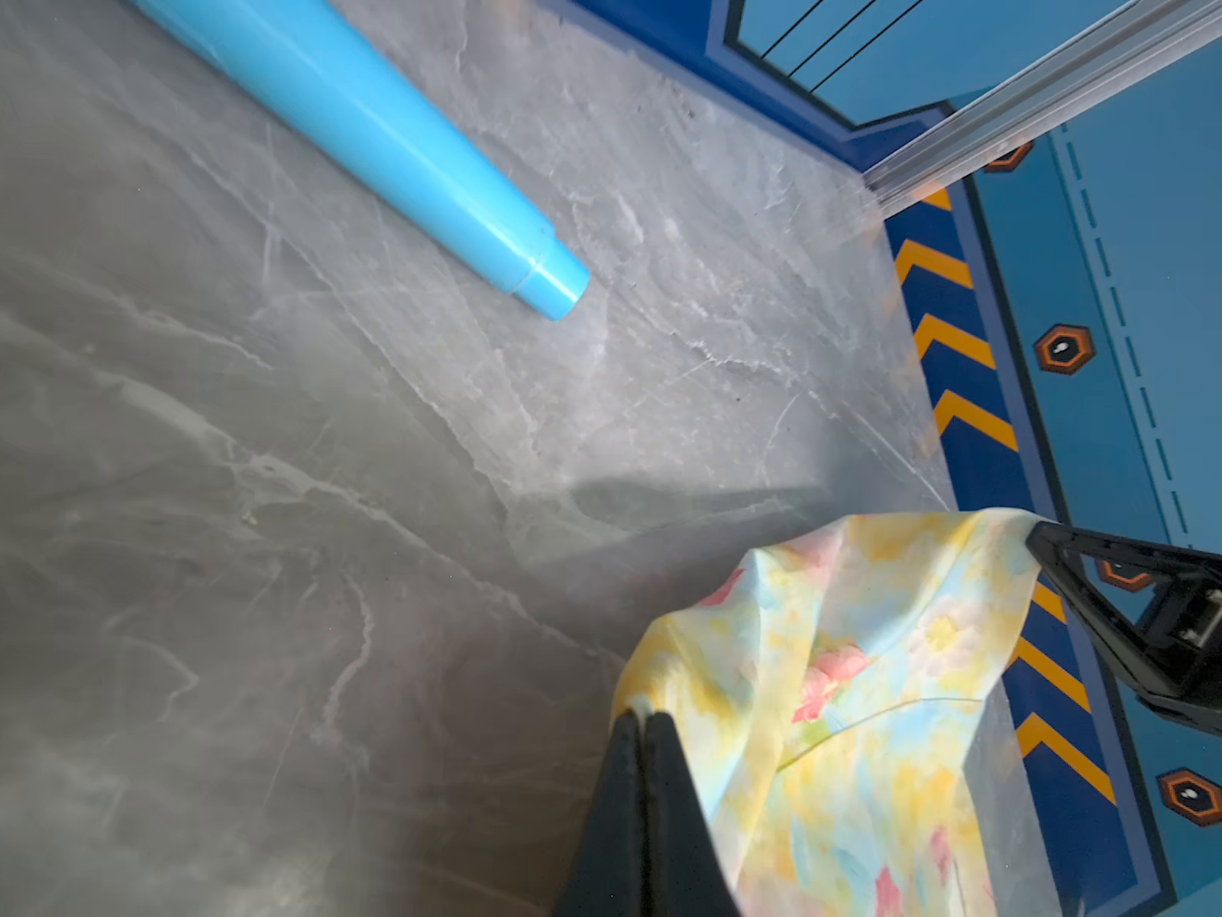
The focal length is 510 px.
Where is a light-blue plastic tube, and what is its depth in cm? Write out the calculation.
Position in the image: (289, 49)
Edges: (343, 166), (408, 83)
Size in the image = √((408 - 343)² + (166 - 83)²) = 105 px
Real size ≈ 3.1 cm
Distance = focal length × real size / size in the image = 510 × 3.1 / 105 = 15.1 cm
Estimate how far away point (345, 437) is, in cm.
15.6
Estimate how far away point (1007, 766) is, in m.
0.459
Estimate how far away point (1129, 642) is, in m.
0.236
